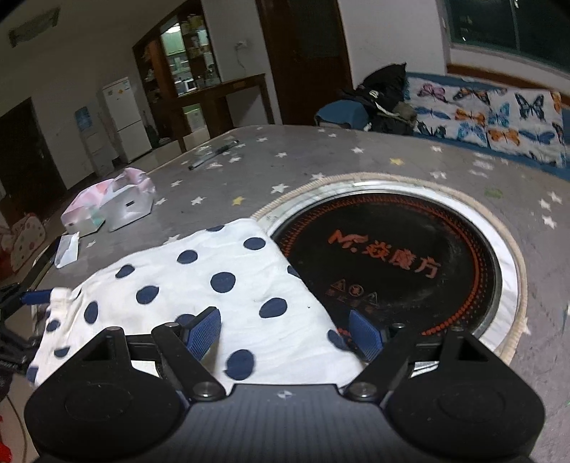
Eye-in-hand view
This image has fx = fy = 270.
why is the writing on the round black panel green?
It isn't green, the writing on that panel is red.
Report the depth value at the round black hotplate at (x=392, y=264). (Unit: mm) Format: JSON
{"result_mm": 232}
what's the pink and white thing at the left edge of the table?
It looks like a soft plastic-wrapped pack, possibly tissues.
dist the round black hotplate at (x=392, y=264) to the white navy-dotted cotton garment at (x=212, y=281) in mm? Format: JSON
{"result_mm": 159}
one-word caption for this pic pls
Tabletop
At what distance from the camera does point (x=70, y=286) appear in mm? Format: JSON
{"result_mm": 293}
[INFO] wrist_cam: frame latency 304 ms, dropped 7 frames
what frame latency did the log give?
304 ms
